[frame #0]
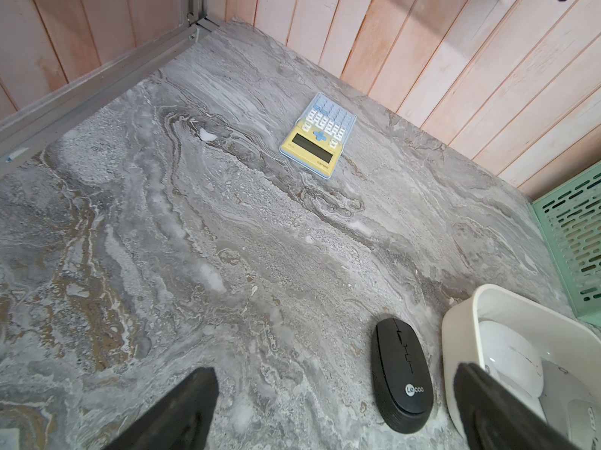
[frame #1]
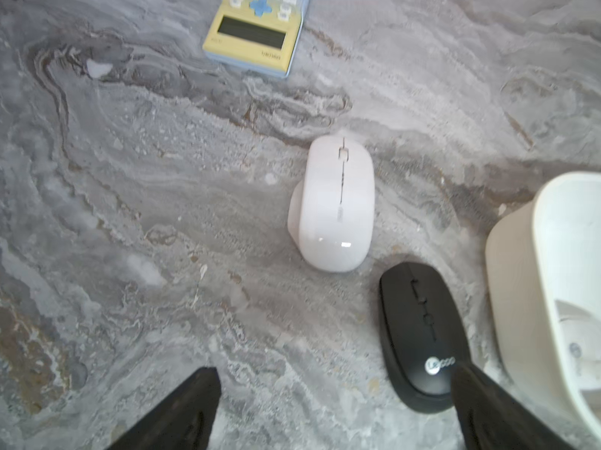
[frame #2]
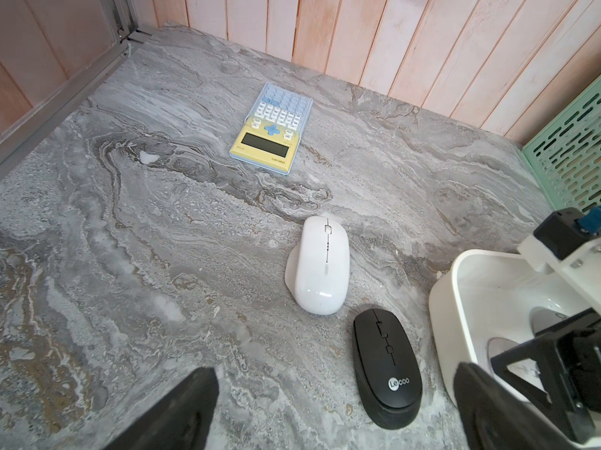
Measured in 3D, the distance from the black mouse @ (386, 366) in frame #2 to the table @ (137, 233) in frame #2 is 27 cm.
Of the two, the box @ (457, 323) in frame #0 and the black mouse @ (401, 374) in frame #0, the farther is the box.
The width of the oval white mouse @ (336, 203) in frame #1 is 7 cm.
